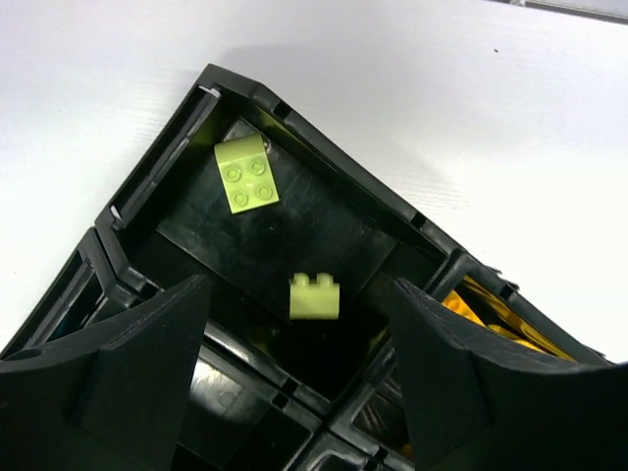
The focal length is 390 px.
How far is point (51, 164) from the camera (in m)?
0.255
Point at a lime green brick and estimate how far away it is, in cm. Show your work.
Location: (242, 162)
Edges: (236, 139), (255, 207)
Size in the image = √((255 - 236)² + (207 - 139)²) = 71 px
Real size ≈ 4.5 cm
Depth = focal length · real size / size in the image = 390 · 4.5 / 71 = 24.7 cm
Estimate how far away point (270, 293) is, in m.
0.273
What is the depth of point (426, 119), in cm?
27.2
